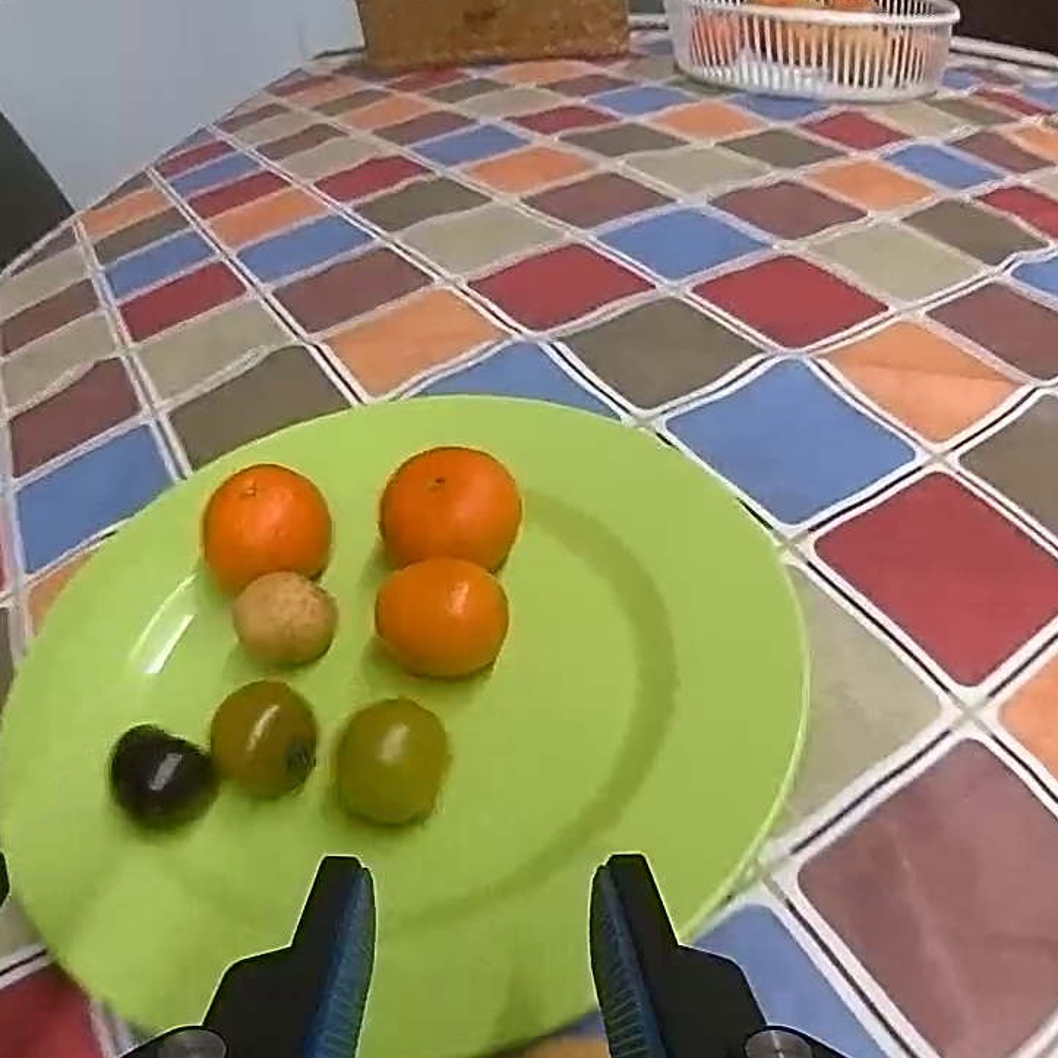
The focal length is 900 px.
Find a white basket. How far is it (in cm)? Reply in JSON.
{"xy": [887, 50], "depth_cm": 52.9}
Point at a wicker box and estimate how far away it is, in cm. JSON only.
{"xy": [512, 5], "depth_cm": 66.2}
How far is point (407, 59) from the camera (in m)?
0.719
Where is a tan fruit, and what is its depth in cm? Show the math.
Location: (286, 618)
Endpoints: (233, 619), (335, 619)
Apparent size = 335 − 233 = 102 px
Actual size ≈ 2.7 cm
Distance from the camera = focal length × actual size / apparent size = 900 × 2.7 / 102 = 23.8 cm
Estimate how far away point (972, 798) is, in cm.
19.1
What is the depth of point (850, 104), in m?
0.540
